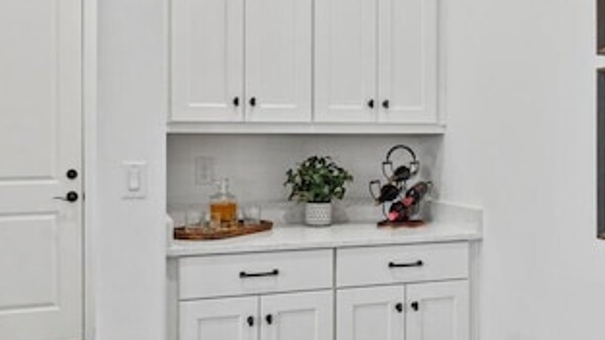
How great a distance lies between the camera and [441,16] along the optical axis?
3.10 m

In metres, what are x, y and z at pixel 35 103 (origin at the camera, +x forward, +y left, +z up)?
(4.27, 1.53, 0.39)

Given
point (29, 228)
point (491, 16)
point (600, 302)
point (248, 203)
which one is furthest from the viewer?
point (29, 228)

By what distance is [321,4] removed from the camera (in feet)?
9.72

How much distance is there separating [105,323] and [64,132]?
84.3 inches

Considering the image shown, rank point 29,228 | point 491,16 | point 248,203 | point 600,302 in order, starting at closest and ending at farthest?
point 600,302
point 491,16
point 248,203
point 29,228

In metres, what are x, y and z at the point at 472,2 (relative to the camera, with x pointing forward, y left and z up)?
(2.87, -0.71, 0.70)

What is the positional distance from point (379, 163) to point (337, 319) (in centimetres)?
93

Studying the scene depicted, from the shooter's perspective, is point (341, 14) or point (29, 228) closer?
point (341, 14)

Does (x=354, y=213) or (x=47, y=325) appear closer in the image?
(x=354, y=213)

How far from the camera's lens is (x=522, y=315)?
8.31 ft

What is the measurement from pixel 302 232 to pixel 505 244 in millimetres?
818

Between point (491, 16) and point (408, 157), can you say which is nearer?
point (491, 16)

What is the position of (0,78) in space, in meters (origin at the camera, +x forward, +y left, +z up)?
(4.22, 1.70, 0.53)

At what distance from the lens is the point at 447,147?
3119mm

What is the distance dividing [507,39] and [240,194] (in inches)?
53.3

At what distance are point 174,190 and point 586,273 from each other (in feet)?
5.72

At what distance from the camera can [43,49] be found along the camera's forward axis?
4265 mm

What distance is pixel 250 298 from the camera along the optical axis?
8.62ft

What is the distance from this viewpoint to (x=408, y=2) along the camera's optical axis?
3.06 meters

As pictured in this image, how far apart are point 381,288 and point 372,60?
976 millimetres

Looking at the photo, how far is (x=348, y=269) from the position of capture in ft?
8.93

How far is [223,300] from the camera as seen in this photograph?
260 cm
